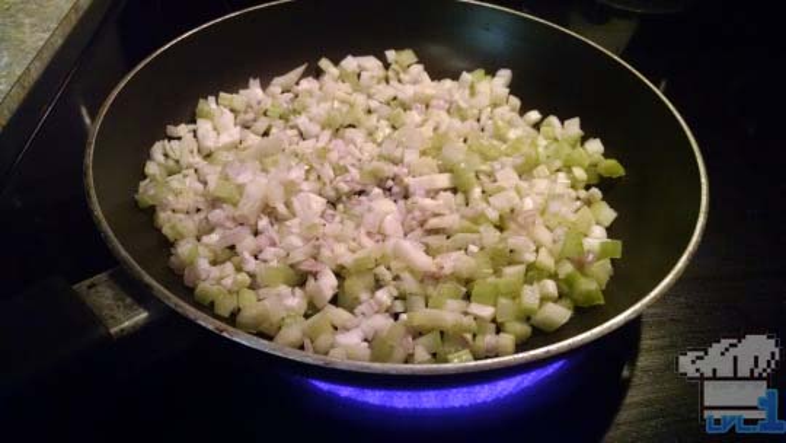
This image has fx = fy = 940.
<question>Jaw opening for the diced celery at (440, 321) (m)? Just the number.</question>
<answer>0.008</answer>
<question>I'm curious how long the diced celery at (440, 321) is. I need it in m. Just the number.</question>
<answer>0.030</answer>
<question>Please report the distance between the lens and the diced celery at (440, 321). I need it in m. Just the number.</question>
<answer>0.400</answer>
